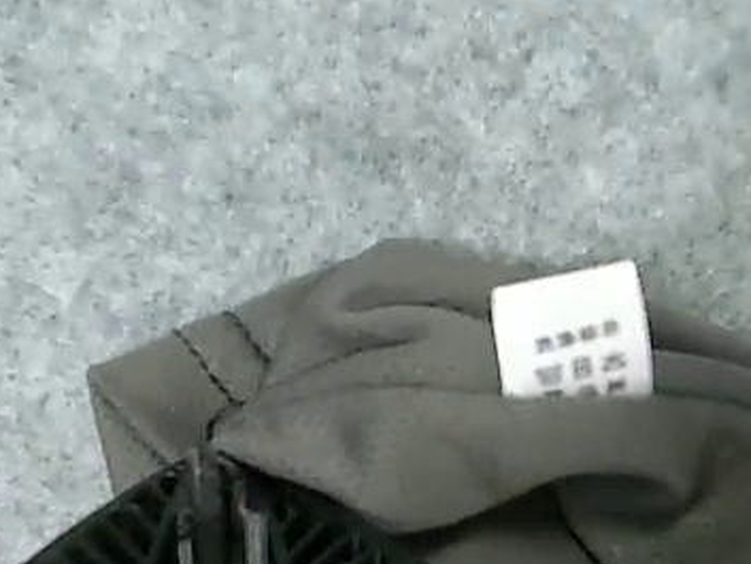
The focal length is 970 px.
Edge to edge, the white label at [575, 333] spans 1.8 cm.
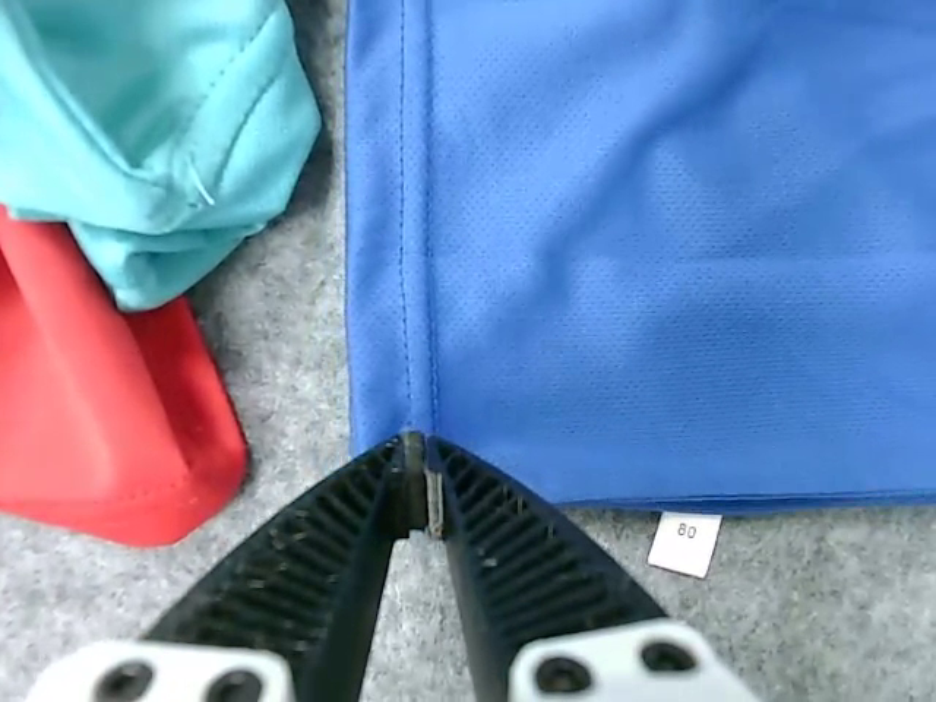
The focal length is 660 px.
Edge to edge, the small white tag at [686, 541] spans 1.4 cm.
